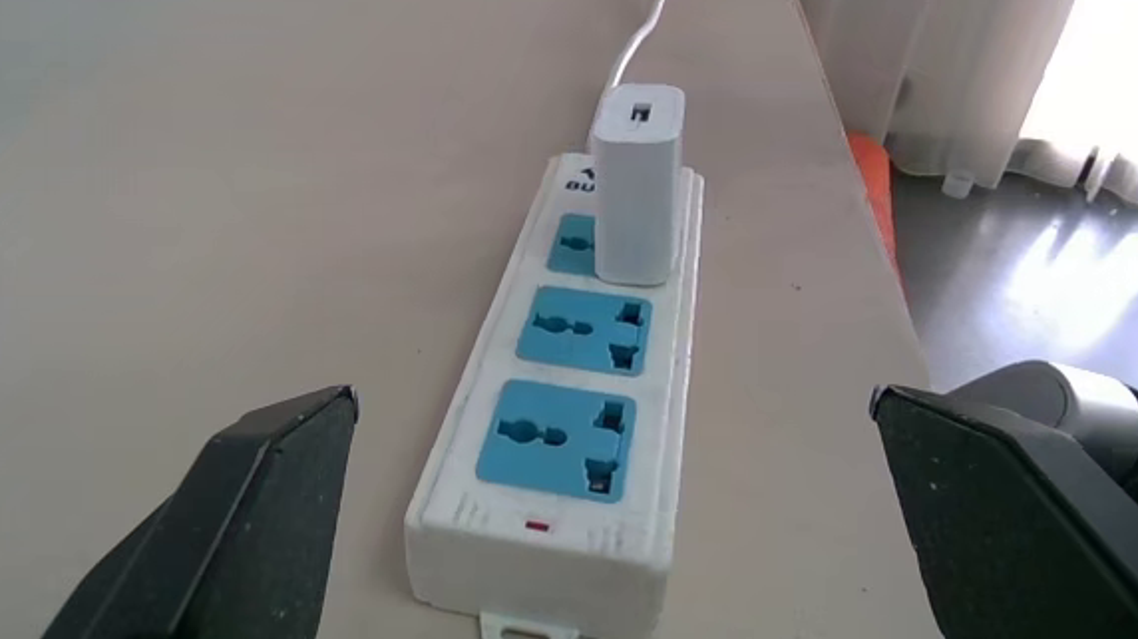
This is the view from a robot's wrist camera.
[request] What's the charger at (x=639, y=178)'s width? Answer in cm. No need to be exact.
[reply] Roughly 2 cm
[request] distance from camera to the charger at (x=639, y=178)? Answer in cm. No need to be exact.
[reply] Roughly 21 cm
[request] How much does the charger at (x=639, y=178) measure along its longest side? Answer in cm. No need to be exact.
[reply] Roughly 6 cm
